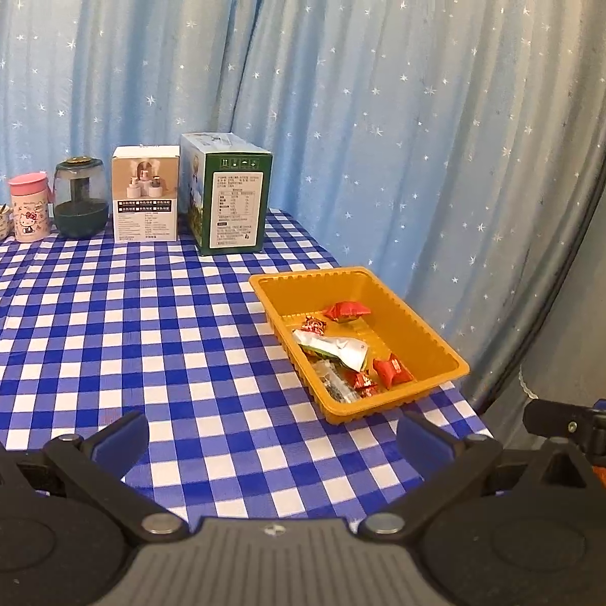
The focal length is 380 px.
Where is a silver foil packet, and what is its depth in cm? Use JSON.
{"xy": [342, 352], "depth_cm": 49.2}
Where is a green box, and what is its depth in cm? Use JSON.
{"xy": [226, 199], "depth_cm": 66.3}
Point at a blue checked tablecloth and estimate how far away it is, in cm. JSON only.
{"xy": [79, 347], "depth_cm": 46.8}
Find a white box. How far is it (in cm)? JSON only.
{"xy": [145, 194], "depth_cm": 68.4}
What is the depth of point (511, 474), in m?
0.075
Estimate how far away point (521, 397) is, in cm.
112.8
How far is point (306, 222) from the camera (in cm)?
106.8
